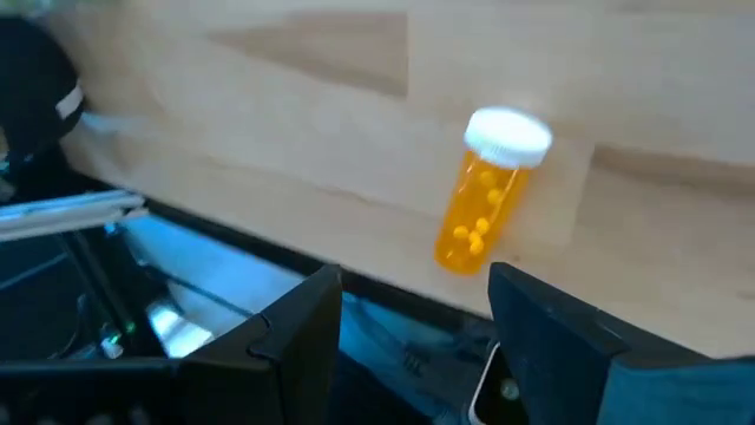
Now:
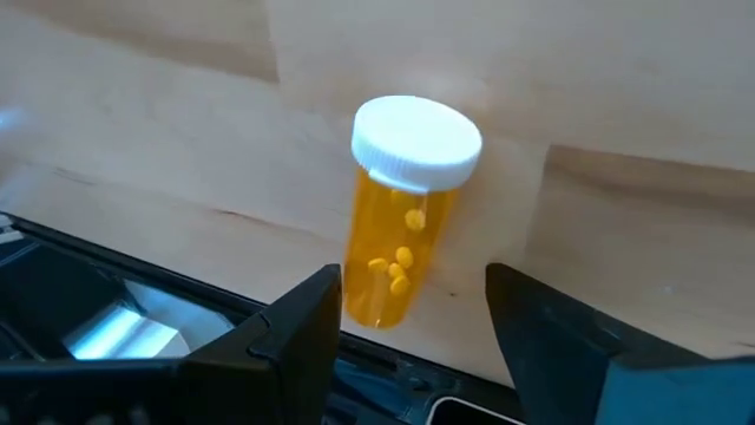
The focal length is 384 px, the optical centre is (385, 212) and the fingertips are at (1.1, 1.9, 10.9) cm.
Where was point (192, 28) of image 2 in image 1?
[349, 59]
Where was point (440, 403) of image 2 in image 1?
[499, 347]
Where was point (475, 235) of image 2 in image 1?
[537, 210]
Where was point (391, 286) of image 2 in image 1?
[470, 248]
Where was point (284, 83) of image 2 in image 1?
[411, 97]
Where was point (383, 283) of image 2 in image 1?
[465, 245]
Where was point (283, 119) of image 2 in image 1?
[406, 124]
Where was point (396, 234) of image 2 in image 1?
[479, 207]
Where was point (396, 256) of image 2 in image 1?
[476, 225]
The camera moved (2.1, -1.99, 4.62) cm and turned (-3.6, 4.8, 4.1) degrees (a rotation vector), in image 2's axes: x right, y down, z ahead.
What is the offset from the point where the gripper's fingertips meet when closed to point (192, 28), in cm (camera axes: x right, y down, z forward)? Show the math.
Same point in image 1: (349, 59)
Lens distortion: small
Without the rotation = (349, 59) rotated by (3.6, -4.8, -4.1) degrees = (303, 32)
Parallax in x = 303 - 192 = 111 px
Pixels from centre = 303 - 385 = -82 px
Depth = (focal length · move right - pixels from centre · move ahead) / parallax = (384 · 2.1 - (-82) · 4.62) / 111 = (806.4 - (-378.84)) / 111 = 1185.24 / 111 = 10.7 cm
Right of the camera = (x - centre x) · depth / focal length = (192 - 385) · 10.7 / 384 = -5.4 cm
Down from the camera = (y - centre y) · depth / focal length = (28 - 212) · 10.7 / 384 = -5.1 cm
Offset = (right, down, depth) - fingertips = (-5.4, -5.1, 10.7) - (1.1, 1.9, 10.9) = (-6.5, -7.0, -0.2) cm
Is that point where the fingertips would close? no
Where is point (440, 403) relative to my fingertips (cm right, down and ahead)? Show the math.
Same point in image 1: (499, 347)
Lens distortion: small
Without the rotation = (499, 347) rotated by (3.6, -4.8, -4.1) degrees = (471, 311)
Parallax in y = 311 - 403 = -92 px
Pixels from centre = 311 - 212 = 99 px
Depth = (focal length · move down - pixels from centre · move ahead) / parallax = (384 · (-1.99) - 99 · 4.62) / (-92) = (-764.16 - 457.38) / (-92) = -1221.54 / (-92) = 13.3 cm
Right of the camera = (x - centre x) · depth / focal length = (440 - 385) · 13.3 / 384 = 1.9 cm
Down from the camera = (y - centre y) · depth / focal length = (403 - 212) · 13.3 / 384 = 6.6 cm
Offset = (right, down, depth) - fingertips = (1.9, 6.6, 13.3) - (1.1, 1.9, 10.9) = (0.8, 4.7, 2.4) cm
Is that point where the fingertips would close? no
